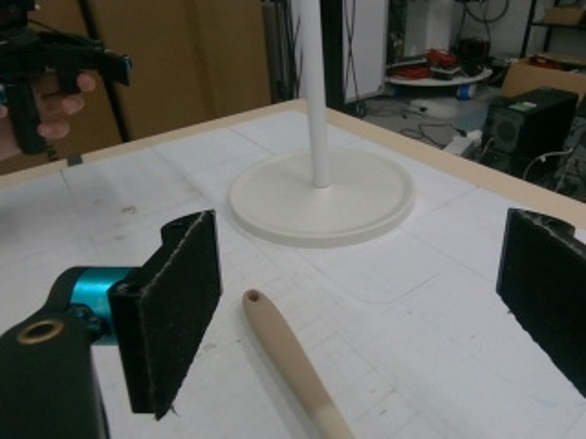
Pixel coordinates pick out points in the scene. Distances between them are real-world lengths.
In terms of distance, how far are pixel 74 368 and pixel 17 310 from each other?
0.352 meters

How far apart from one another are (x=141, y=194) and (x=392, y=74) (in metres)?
2.658

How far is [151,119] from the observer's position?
192.7 centimetres

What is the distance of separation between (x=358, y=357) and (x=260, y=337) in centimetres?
6.8

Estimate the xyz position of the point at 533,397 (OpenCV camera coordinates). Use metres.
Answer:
(0.146, 0.108, 0.231)

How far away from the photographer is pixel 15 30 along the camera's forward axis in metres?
0.371

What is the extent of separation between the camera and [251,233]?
1.314 ft

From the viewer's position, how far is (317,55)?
378 millimetres

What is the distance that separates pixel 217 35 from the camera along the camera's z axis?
1956mm

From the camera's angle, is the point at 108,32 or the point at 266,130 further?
the point at 108,32

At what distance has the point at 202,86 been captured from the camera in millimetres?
2010

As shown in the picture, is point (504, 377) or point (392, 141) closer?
point (504, 377)

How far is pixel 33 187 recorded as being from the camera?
0.536 metres

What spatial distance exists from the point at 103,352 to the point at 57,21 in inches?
70.68

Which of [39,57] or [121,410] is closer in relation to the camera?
[121,410]

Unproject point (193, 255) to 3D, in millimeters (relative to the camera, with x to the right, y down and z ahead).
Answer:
(-22, 8, 90)

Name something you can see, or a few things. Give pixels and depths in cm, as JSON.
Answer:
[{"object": "handle", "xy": [292, 361], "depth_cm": 25.0}]

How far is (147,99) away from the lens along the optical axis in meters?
1.883
